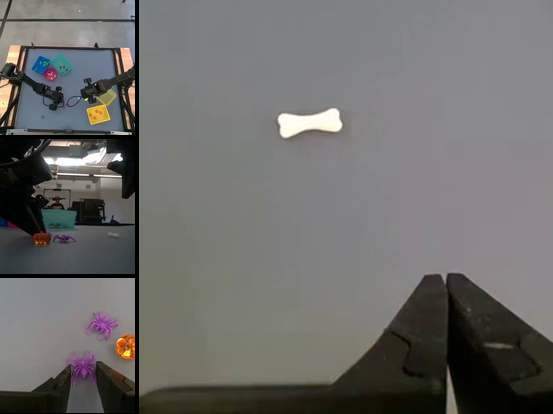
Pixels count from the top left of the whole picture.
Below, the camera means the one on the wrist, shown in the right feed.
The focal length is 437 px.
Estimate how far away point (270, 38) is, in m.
0.174
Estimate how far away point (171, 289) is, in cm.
17.5
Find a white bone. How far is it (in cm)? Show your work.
Location: (310, 123)
Edges: (278, 126), (341, 120)
Size in pixels = √((341 − 278)² + (126 − 120)²) = 63 px
Real size ≈ 2.5 cm
Depth = focal length × real size ÷ size in pixels = 437 × 2.5 ÷ 63 = 17.3 cm
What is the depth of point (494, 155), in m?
0.200
